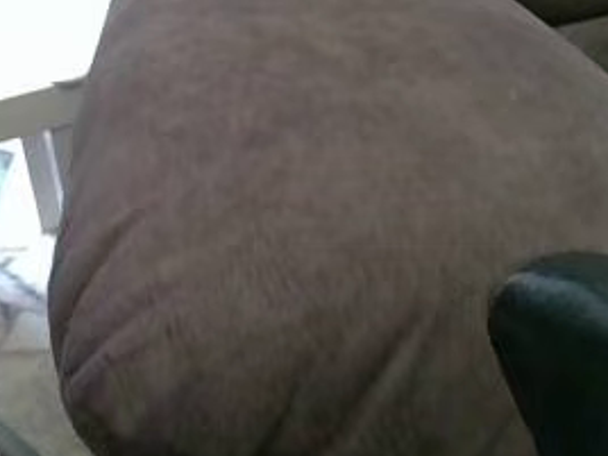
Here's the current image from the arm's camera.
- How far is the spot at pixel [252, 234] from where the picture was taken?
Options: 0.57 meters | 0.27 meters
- 0.27 meters
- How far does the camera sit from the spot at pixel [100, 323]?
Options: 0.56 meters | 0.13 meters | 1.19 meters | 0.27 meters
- 0.27 meters
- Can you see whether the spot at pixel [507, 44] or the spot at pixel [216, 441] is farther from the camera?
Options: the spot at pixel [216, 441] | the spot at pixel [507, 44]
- the spot at pixel [507, 44]
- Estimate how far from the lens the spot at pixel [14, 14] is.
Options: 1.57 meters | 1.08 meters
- 1.08 meters
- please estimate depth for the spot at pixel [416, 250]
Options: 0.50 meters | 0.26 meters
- 0.26 meters
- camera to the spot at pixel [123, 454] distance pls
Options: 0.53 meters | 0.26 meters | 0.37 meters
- 0.26 meters
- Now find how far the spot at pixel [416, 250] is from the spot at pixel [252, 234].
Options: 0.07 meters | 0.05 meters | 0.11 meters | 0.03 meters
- 0.05 meters
